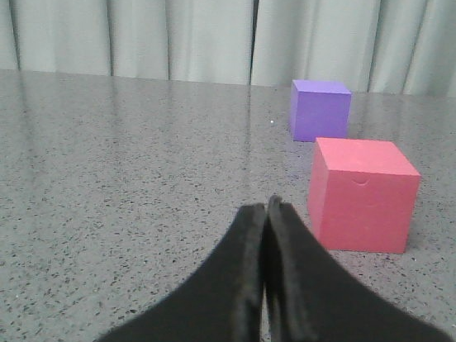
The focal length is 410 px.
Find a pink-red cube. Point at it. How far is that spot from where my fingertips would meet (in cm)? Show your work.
Where the fingertips would meet: at (263, 254), depth ≈ 11.6 cm
Pink-red cube: at (364, 182), depth ≈ 26.4 cm
Forward = object depth − fingertip depth = 26.4 − 11.6 = 14.8 cm
Right of the fingertips ≈ 6.5 cm
Down from the fingertips ≈ -0.5 cm
Total distance = √(forward² + right² + down²) = √(14.8² + 6.5² + (-0.5)²) = 16.2 cm
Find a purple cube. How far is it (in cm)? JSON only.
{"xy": [320, 103], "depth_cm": 45.9}
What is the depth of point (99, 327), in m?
0.206
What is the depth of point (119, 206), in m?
0.312
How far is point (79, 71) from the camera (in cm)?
68.0
